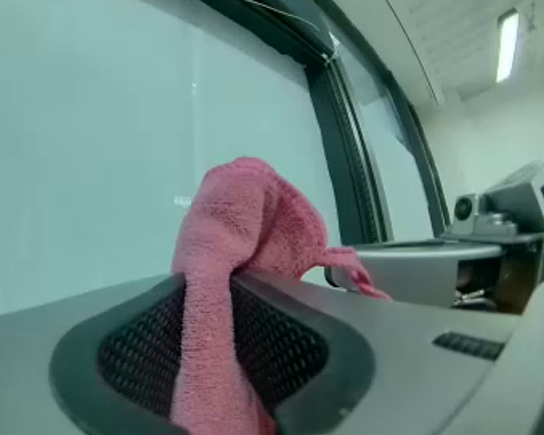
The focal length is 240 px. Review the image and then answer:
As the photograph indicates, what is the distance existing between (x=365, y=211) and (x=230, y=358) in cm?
53.8

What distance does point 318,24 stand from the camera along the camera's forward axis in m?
0.675

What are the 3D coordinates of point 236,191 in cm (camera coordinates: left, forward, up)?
(1.6, 10.9, 1.1)

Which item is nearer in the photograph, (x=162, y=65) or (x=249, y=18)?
(x=162, y=65)

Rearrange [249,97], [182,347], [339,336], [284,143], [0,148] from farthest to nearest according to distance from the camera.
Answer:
[284,143] > [249,97] > [0,148] > [182,347] > [339,336]

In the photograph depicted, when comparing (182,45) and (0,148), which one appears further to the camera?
(182,45)

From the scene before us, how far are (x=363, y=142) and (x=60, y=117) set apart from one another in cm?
66.8

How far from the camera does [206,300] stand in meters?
0.107

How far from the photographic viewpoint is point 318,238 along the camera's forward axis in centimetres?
12.4

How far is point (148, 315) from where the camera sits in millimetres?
78

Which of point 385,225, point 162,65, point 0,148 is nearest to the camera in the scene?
point 0,148

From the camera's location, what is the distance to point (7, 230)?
137 millimetres

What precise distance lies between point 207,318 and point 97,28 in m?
0.381

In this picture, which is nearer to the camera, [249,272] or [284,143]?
[249,272]

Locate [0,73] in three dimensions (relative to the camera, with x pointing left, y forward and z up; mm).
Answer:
(278, 120, 136)

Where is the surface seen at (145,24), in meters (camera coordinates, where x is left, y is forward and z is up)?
(0.194, 0.272, 0.308)

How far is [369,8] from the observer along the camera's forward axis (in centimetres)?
152.6

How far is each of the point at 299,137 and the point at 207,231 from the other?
19.87 inches

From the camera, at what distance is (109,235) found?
0.215 meters

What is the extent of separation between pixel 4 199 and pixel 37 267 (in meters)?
0.070

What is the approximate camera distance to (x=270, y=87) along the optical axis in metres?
0.519

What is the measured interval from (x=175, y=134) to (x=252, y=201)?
245mm

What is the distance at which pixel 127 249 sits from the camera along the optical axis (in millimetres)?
229
